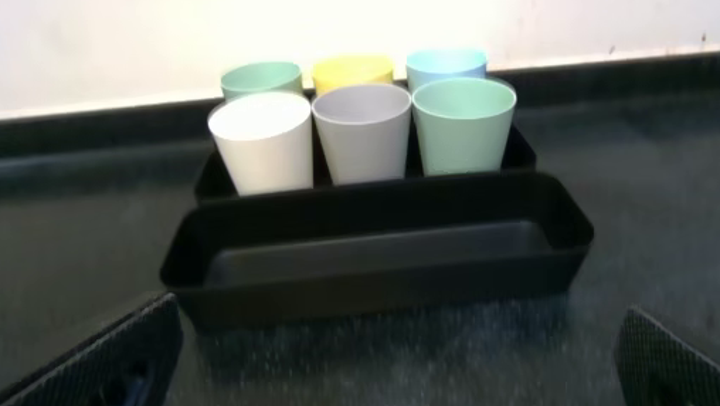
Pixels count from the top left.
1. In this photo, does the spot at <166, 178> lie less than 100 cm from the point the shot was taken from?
Yes
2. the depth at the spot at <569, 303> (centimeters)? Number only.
28.3
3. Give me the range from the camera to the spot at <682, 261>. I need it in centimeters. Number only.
30.2
